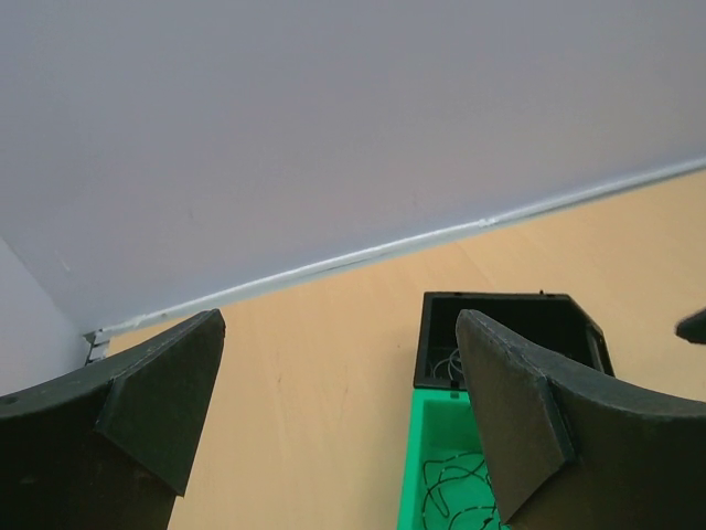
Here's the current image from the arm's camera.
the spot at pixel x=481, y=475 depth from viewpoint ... 15 inches
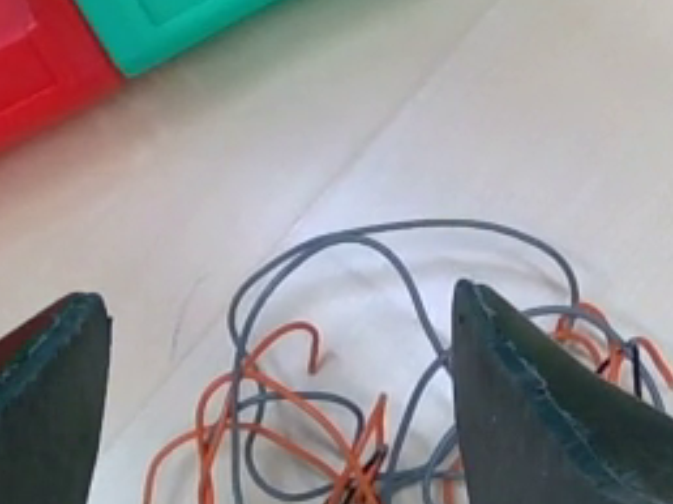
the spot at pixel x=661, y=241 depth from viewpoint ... 11 inches
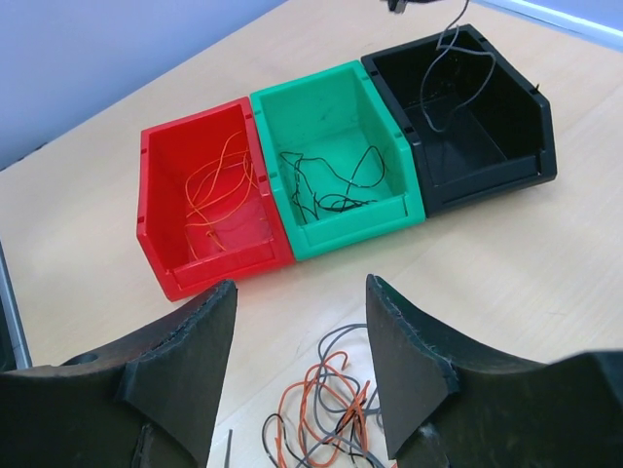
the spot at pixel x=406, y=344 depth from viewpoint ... 3 inches
